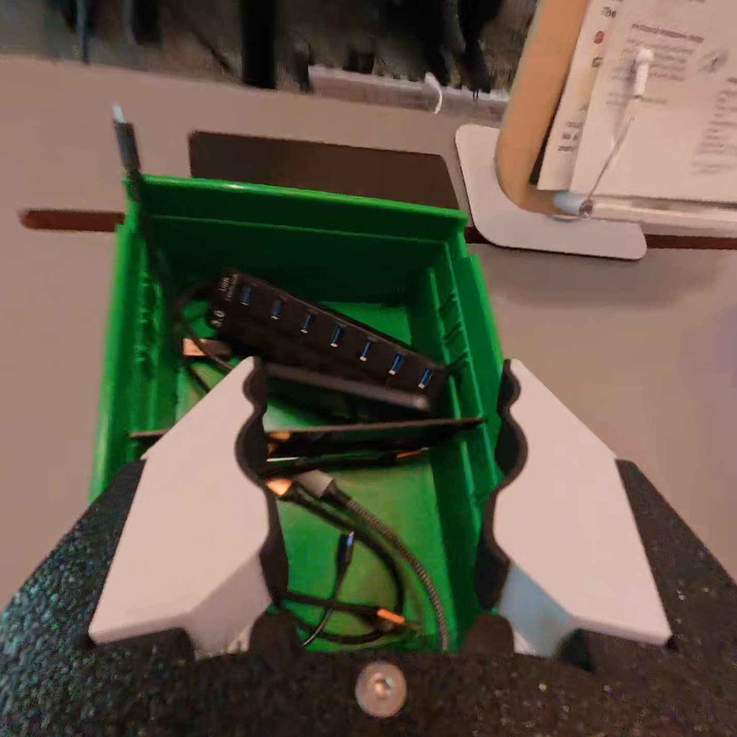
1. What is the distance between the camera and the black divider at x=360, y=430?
24.0cm
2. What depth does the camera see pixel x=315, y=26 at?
170.2cm
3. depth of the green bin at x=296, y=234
29.4cm
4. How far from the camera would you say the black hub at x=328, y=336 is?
29.0cm
